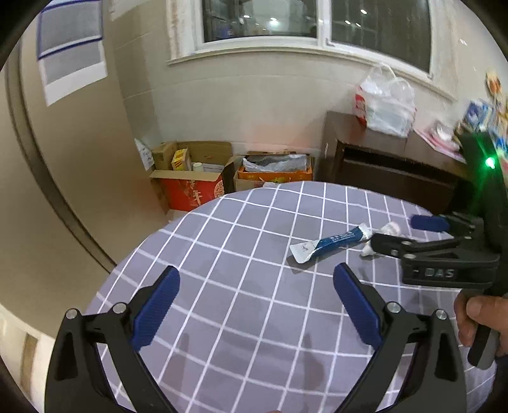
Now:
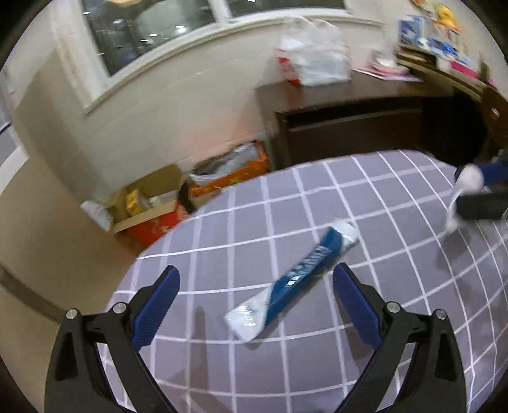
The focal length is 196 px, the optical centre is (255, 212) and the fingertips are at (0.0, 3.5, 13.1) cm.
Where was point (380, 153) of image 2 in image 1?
[402, 201]
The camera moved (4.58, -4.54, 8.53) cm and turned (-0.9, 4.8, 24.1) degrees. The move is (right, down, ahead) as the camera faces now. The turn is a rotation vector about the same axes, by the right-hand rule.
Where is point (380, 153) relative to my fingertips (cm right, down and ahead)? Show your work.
Same point in image 1: (402, 201)
Lens distortion: too large to triangulate
Depth by eye ~ 18.1 cm
Right of the camera ~ 14.0 cm
Down from the camera ~ -6.6 cm
Offset = (right, down, depth) - fingertips = (14.0, -6.6, 18.1) - (0.0, 3.5, 13.1) = (14.0, -10.1, 5.0) cm
Between the fingers? no
